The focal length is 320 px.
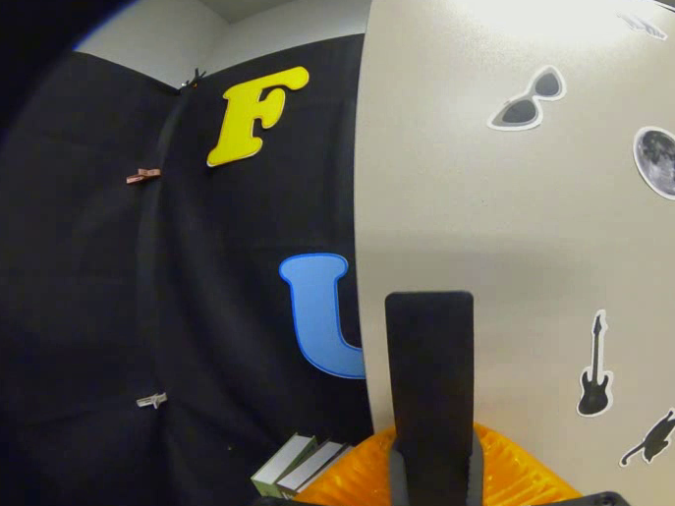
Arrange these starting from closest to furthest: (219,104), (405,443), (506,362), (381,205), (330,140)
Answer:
(405,443), (506,362), (381,205), (330,140), (219,104)

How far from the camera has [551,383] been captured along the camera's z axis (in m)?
0.13

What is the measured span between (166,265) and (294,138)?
18.91 inches

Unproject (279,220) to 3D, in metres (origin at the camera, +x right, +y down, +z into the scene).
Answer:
(-0.130, -0.081, 0.687)

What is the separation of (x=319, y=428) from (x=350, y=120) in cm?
83.0

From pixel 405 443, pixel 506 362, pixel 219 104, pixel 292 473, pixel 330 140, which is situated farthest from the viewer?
pixel 219 104

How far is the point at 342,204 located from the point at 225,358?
1.659 ft

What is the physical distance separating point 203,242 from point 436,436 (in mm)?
765

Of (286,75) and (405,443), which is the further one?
(286,75)

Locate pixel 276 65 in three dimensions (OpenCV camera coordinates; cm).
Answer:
(-23.0, -61.3, 76.5)

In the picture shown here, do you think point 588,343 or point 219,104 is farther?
point 219,104

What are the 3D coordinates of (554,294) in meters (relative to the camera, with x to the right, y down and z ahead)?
(0.112, 0.023, 0.135)

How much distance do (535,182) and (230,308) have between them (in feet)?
2.39

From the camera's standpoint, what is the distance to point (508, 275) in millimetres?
146

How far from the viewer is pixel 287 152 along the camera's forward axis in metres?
0.69

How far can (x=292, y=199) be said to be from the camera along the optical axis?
67.5 centimetres

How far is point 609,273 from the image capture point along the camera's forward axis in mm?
123

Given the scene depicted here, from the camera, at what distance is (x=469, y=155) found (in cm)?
15.8

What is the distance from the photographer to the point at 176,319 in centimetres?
74.8

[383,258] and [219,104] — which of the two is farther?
[219,104]

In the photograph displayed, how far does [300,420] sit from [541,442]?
2.349ft

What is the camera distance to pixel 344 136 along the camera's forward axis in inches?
24.77

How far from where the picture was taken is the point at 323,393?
2.289 feet
